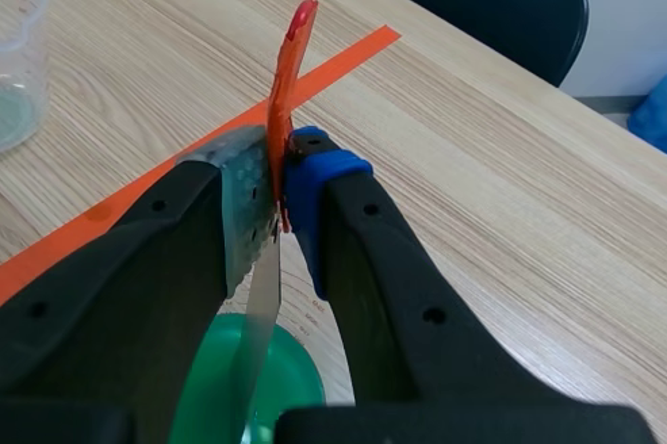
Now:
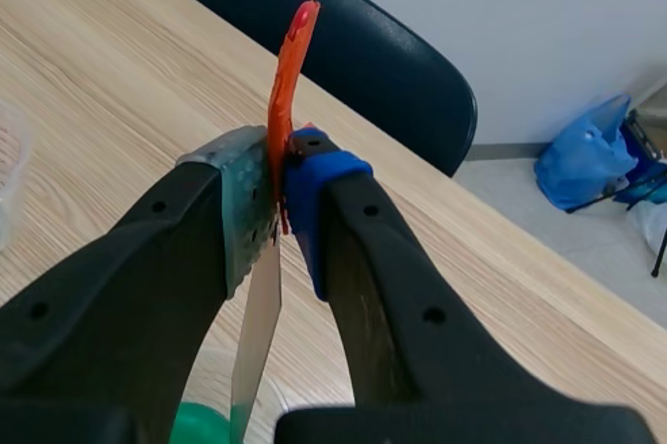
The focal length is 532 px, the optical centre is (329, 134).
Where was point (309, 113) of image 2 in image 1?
[382, 15]
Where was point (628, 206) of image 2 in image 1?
out of view
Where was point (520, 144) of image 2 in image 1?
[613, 96]
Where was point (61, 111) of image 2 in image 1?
[101, 7]
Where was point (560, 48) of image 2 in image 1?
out of view
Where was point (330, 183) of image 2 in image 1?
on the gripper
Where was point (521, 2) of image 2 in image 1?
out of view
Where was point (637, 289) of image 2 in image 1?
out of view
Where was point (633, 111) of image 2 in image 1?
out of view
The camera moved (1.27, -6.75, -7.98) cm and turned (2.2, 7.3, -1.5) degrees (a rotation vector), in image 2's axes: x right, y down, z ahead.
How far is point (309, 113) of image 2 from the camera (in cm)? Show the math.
In image 1: (382, 15)
Lens distortion: small
With the camera's turn undone = (382, 15) rotated by (-2.2, -7.3, 1.5) degrees = (317, 37)
Parallax in y = 37 - 113 = -76 px
Pixels from centre = 37 - 134 = -97 px
Depth = (focal length · move down - pixels from centre · move ahead) / parallax = (532 · (-6.75) - (-97) · (-7.98)) / (-76) = (-3591 - 774.06) / (-76) = -4365.06 / (-76) = 57.4 cm
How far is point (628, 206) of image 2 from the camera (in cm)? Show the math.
In image 1: out of view, so can't triangulate
Estimated depth ≈ 198.5 cm
